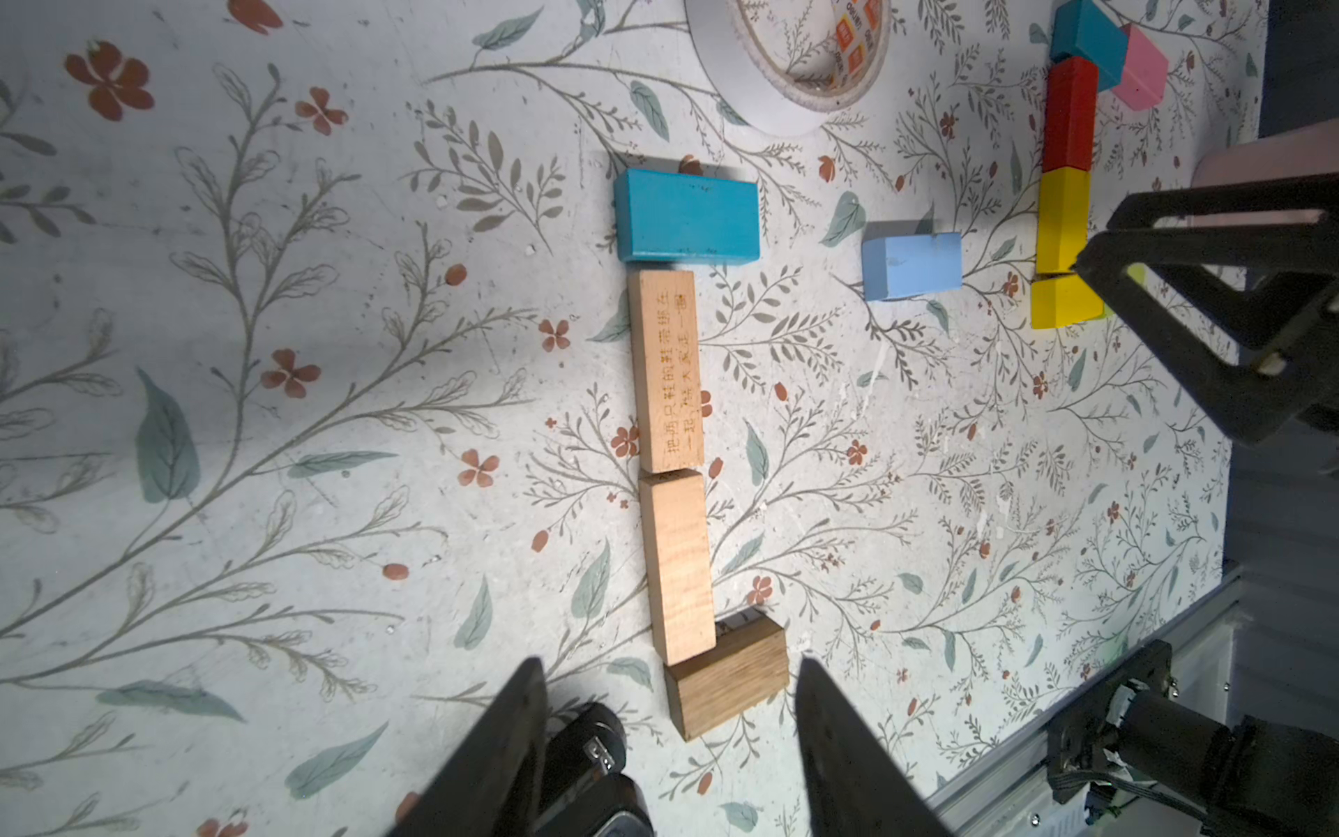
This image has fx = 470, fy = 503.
How wide does the darker wooden block at (725, 676) measure?

Approx. 3.3 cm

What's the span of the darker wooden block at (725, 676) along its longest direction?

Approx. 6.1 cm

Could you estimate how far the darker wooden block at (725, 676) is from the camera?

Approx. 21.0 cm

